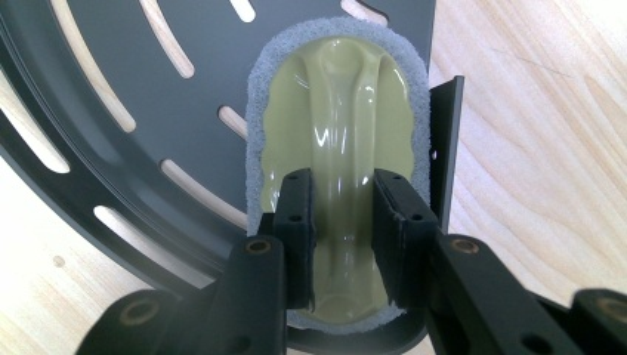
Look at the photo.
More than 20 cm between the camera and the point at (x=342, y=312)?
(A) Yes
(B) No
(B) No

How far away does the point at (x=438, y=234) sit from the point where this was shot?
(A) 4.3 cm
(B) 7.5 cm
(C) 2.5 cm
(B) 7.5 cm

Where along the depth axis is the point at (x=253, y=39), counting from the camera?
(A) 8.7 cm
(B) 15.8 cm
(B) 15.8 cm

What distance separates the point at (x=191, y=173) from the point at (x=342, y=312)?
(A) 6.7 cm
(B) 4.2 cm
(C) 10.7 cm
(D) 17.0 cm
(C) 10.7 cm

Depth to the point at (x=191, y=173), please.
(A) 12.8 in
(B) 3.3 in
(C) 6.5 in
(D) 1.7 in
(C) 6.5 in

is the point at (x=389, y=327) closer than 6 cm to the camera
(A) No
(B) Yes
(A) No

